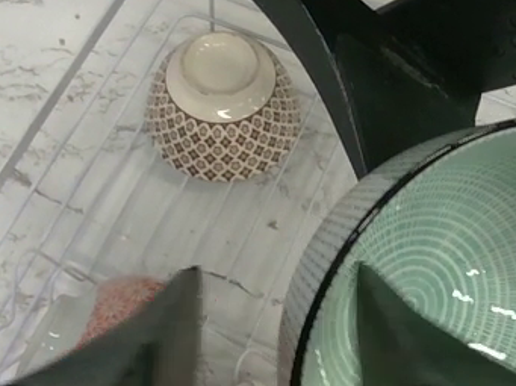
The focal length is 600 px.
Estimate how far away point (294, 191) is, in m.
0.45
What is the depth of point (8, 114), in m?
0.47
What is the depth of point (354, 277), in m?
0.14
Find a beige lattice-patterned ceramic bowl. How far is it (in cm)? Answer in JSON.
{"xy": [223, 109], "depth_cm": 38.8}
